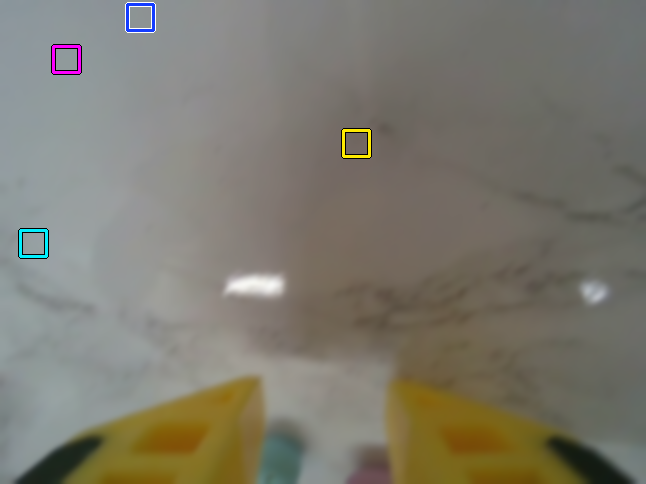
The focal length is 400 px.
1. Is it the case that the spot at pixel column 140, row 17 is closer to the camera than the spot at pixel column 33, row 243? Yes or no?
Yes.
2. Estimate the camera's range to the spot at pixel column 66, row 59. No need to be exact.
3 inches.
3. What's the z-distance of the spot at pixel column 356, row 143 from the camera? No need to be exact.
3 inches.
